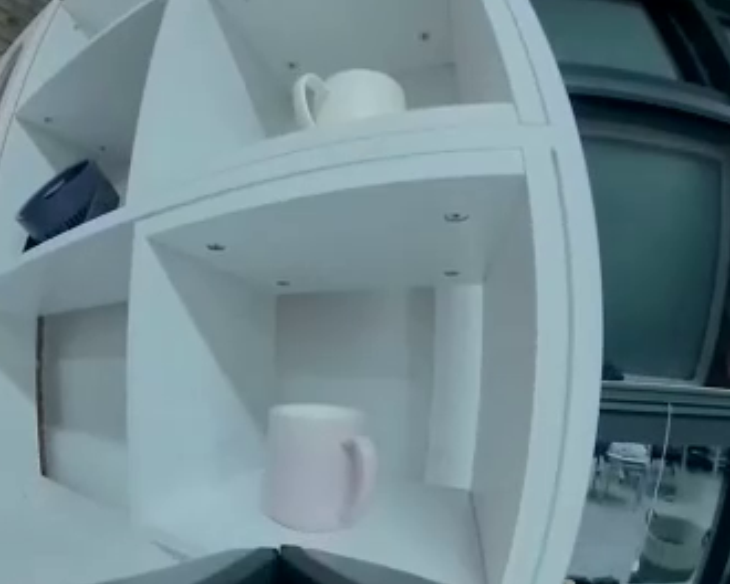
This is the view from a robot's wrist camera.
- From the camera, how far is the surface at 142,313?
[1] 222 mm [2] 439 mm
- 1
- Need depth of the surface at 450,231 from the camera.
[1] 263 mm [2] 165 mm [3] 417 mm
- 1
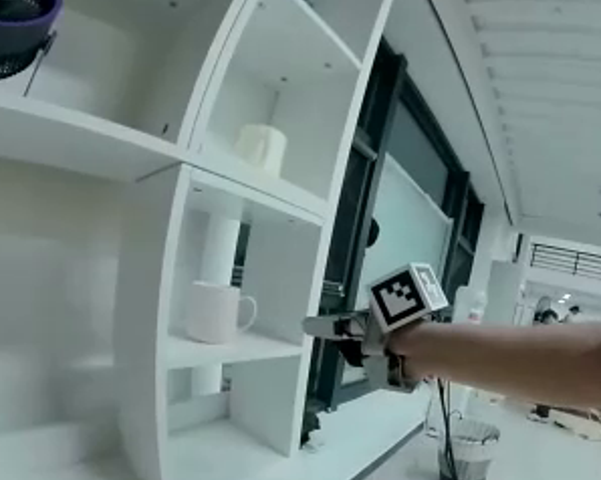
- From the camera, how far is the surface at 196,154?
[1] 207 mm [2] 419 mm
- 2
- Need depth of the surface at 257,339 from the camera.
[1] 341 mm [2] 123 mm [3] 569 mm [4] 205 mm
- 3
